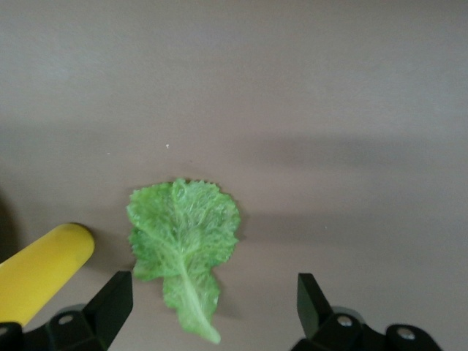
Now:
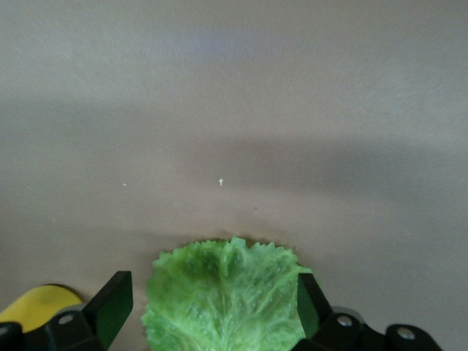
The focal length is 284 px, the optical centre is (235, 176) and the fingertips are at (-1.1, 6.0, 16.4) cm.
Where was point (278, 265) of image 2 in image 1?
[208, 193]
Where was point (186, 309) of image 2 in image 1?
[152, 223]
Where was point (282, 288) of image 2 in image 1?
[212, 208]
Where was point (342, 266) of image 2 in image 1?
[248, 192]
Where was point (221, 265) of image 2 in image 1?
[172, 196]
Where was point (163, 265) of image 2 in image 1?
[136, 198]
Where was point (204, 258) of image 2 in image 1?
[161, 193]
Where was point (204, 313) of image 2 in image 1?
[165, 226]
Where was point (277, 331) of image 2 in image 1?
[211, 234]
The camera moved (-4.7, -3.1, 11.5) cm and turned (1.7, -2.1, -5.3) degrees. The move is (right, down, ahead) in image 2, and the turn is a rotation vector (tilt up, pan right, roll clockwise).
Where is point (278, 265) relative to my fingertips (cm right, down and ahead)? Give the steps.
Match in image 1: (208, 193)
Lens distortion: small
With the camera's turn undone = (208, 193) rotated by (-1.7, 2.1, 5.3) degrees = (217, 199)
Parallax in y = 199 - 265 = -66 px
Pixels from centre = 199 - 176 = 23 px
Depth = (focal length × move down - pixels from centre × move ahead) / parallax = (284 × (-3.1) - 23 × 11.5) / (-66) = (-880.4 - 264.5) / (-66) = -1144.9 / (-66) = 17.3 cm
Right of the camera = (x - centre x) × depth / focal length = (278 - 235) × 17.3 / 284 = 2.6 cm
Down from the camera = (y - centre y) × depth / focal length = (265 - 176) × 17.3 / 284 = 5.4 cm
Offset = (right, down, depth) - fingertips = (2.6, 5.4, 17.3) - (-1.1, 6.0, 16.4) = (3.7, -0.6, 0.9) cm
Would the fingertips close on that exact spot? maybe
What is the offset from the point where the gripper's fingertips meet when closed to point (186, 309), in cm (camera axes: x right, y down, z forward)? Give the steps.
Match in image 1: (152, 223)
Lens distortion: small
With the camera's turn undone = (152, 223) rotated by (-1.7, 2.1, 5.3) degrees = (158, 224)
Parallax in y = 224 - 309 = -85 px
Pixels from centre = 224 - 176 = 48 px
Depth = (focal length × move down - pixels from centre × move ahead) / parallax = (284 × (-3.1) - 48 × 11.5) / (-85) = (-880.4 - 552) / (-85) = -1432.4 / (-85) = 16.9 cm
Right of the camera = (x - centre x) × depth / focal length = (186 - 235) × 16.9 / 284 = -2.9 cm
Down from the camera = (y - centre y) × depth / focal length = (309 - 176) × 16.9 / 284 = 7.9 cm
Offset = (right, down, depth) - fingertips = (-2.9, 7.9, 16.9) - (-1.1, 6.0, 16.4) = (-1.8, 1.9, 0.5) cm
Would the fingertips close on that exact spot? no
